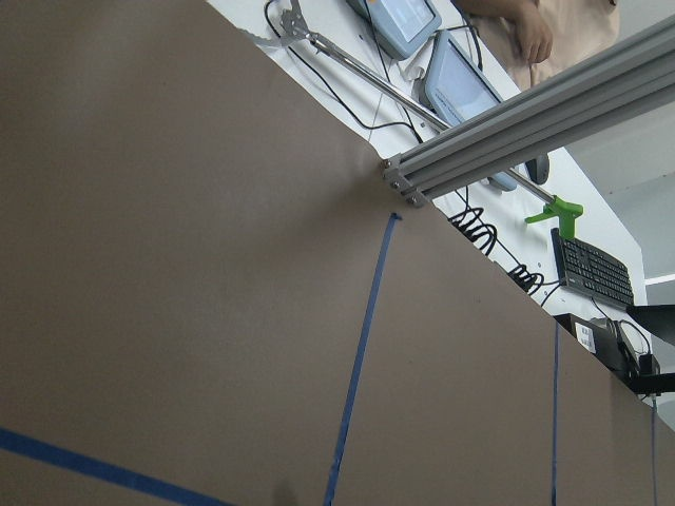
In this image, is point (581, 376) over 1200 mm away from the camera?
Answer:
No.
which is nearer, point (290, 359) or point (365, 64)
Answer:
point (290, 359)
what is distance of point (65, 108) to the camera
(in millimetres)
Answer:
347
Can you see whether point (186, 114) or point (479, 267) is farther from the camera?
Answer:
point (479, 267)
